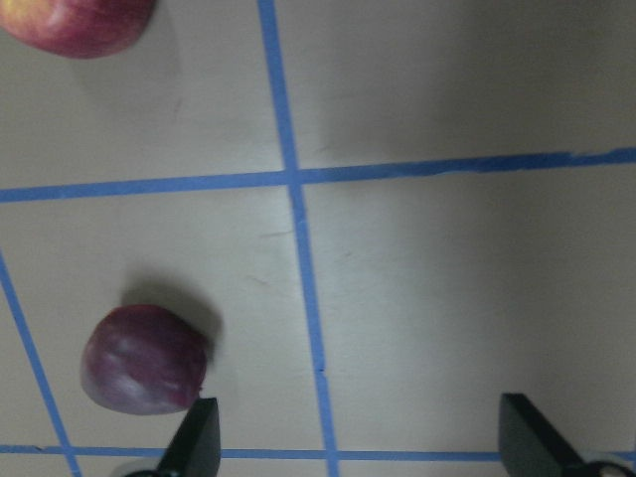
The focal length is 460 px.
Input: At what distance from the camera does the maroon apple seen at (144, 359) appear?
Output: 30.6 centimeters.
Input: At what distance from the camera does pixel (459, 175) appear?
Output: 29.3 centimeters.
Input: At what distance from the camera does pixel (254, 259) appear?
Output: 33.1 centimeters.
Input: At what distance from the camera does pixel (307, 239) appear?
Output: 32.0 centimeters.
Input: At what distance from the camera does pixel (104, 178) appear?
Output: 31.9 centimeters.
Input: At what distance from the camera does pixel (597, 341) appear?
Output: 32.3 centimeters.
